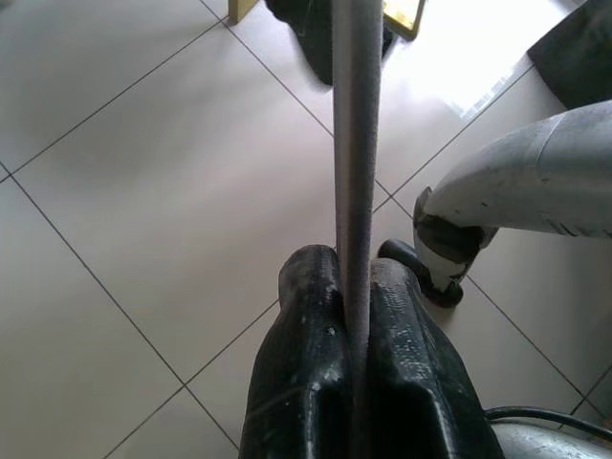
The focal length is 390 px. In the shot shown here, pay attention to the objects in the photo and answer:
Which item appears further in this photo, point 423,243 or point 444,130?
point 444,130

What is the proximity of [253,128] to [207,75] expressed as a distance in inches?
6.59

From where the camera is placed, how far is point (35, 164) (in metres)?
0.85

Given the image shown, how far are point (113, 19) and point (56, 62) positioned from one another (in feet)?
0.53

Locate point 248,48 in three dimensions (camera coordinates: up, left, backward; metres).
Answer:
(0.416, 0.126, -0.884)

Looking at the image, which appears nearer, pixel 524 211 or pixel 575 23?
pixel 524 211

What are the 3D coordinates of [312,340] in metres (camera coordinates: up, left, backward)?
(-0.018, -0.001, -0.063)

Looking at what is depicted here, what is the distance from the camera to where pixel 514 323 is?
831 mm

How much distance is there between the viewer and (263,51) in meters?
0.88

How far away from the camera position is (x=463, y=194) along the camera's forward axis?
0.40m

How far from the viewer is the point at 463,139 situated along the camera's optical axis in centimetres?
89.8

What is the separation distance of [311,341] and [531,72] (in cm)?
112.5

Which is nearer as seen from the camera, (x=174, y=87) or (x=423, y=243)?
(x=423, y=243)

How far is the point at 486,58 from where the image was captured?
0.94 metres

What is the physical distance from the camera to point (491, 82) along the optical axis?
93.2 cm

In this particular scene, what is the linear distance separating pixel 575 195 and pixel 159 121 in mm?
816

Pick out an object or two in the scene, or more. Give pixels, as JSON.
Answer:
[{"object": "grey hanger", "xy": [356, 142]}]

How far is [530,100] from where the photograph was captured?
0.93m
